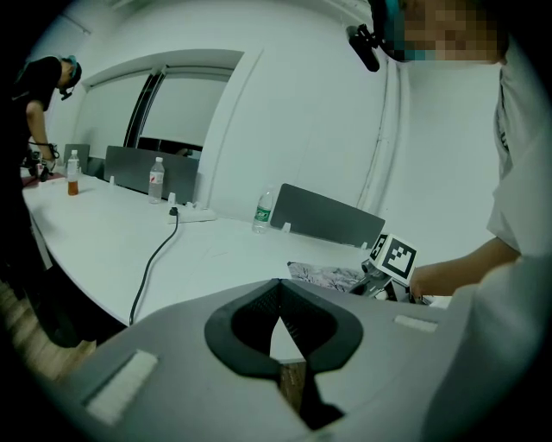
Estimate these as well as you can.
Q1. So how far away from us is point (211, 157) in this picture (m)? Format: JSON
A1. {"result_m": 0.624}

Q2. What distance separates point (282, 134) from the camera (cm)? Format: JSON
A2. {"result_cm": 67.2}

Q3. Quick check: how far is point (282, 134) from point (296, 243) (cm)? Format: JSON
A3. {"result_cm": 61.1}

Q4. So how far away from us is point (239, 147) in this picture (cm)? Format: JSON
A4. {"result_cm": 65.9}

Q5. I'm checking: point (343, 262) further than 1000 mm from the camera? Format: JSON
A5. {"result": false}

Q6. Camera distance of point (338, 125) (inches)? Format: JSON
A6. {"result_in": 27.4}

